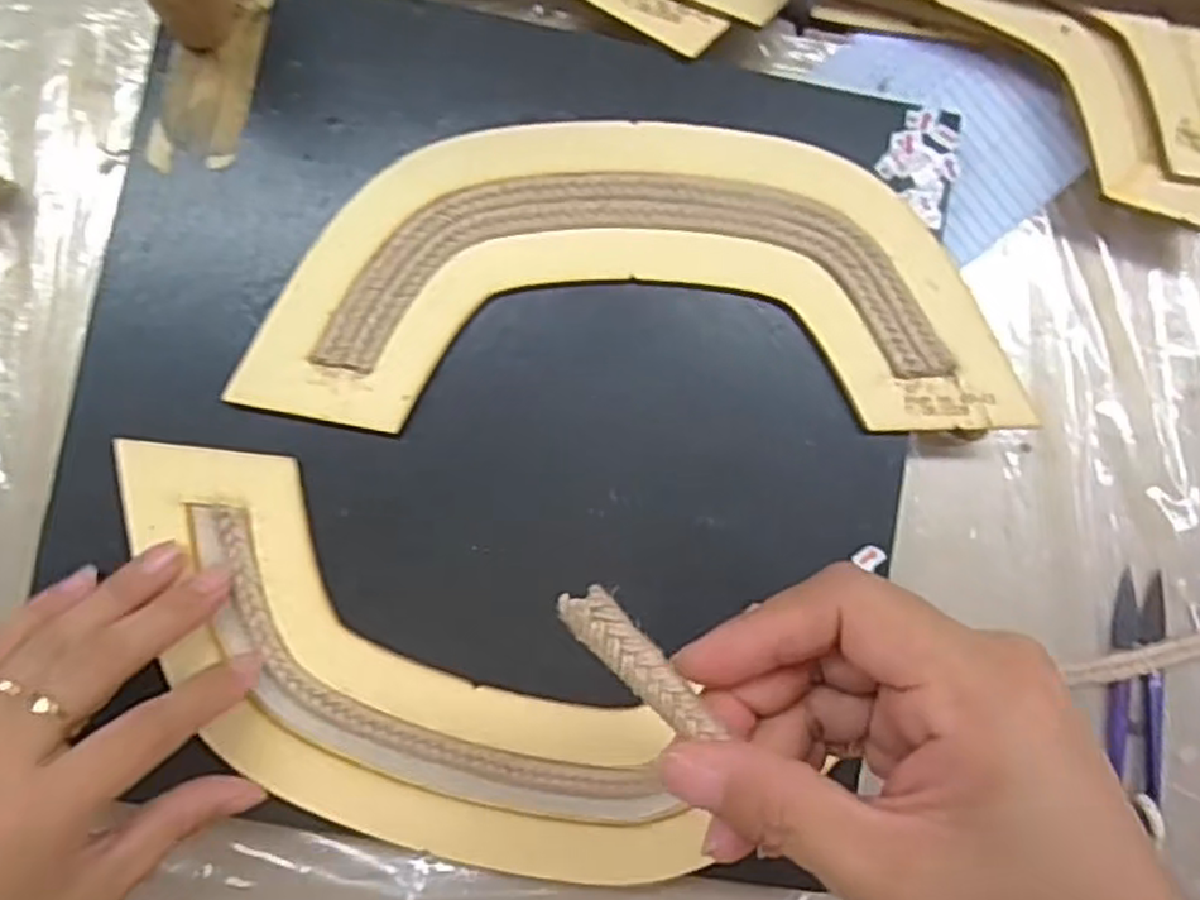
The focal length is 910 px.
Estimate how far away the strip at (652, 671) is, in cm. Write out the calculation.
Edges: (568, 594), (703, 740)
Actual size across the view ≈ 4.6 cm
Size in the image = sqrt((703 - 568)^2 + (740 - 594)^2) = 199 px
Depth = focal length * actual size / size in the image = 910 * 4.6 / 199 = 21.0 cm
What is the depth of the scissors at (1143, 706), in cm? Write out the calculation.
Edges: (1156, 572), (1156, 841)
Actual size across the view ≈ 10.6 cm
Size in the image = 841 - 572 = 269 px
Depth = focal length * actual size / size in the image = 910 * 10.6 / 269 = 35.9 cm
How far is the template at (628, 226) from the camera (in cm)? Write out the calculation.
Edges: (223, 389), (1023, 389)
Actual size across the view ≈ 29.6 cm
Size in the image = 1023 - 223 = 800 px
Depth = focal length * actual size / size in the image = 910 * 29.6 / 800 = 33.7 cm
